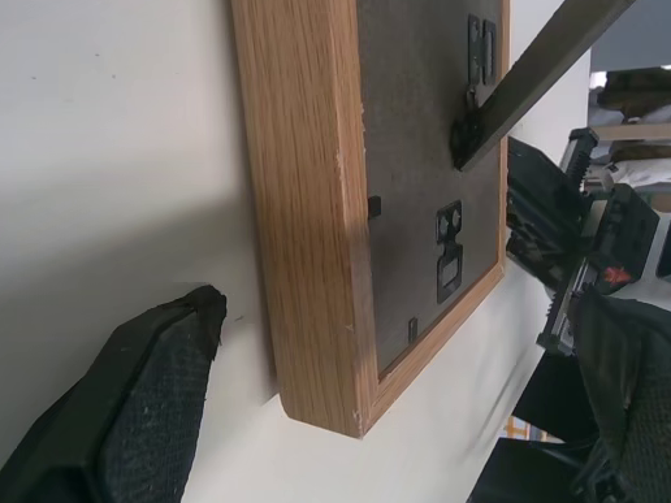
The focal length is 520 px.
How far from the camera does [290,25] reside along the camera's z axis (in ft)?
0.292

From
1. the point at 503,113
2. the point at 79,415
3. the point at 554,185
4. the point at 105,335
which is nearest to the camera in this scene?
the point at 79,415

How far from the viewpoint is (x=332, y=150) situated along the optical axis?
9.2cm

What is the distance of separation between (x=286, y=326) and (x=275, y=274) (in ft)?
0.038

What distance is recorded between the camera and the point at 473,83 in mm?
152

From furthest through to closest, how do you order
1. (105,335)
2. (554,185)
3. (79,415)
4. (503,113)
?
(554,185), (503,113), (105,335), (79,415)

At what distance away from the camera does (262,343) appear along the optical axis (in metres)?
0.117

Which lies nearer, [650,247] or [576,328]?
[576,328]

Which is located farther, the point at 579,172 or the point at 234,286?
the point at 579,172

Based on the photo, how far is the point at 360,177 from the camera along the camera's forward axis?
0.098 meters

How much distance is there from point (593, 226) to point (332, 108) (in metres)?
0.173

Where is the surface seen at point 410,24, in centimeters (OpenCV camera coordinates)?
(1.7, -5.1, 11.4)

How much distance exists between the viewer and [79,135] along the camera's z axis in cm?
7.9

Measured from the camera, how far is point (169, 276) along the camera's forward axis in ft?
0.310

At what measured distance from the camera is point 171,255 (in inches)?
3.70

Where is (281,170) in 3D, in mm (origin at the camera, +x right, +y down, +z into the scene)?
(-10, -15, 98)

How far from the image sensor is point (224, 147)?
10.2 centimetres

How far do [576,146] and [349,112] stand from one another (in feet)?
0.619

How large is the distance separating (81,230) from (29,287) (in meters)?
0.011

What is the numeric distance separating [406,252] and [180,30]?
0.220ft

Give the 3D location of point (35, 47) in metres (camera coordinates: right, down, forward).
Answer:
(-0.042, -0.029, 0.072)

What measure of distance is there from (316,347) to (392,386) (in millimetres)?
23
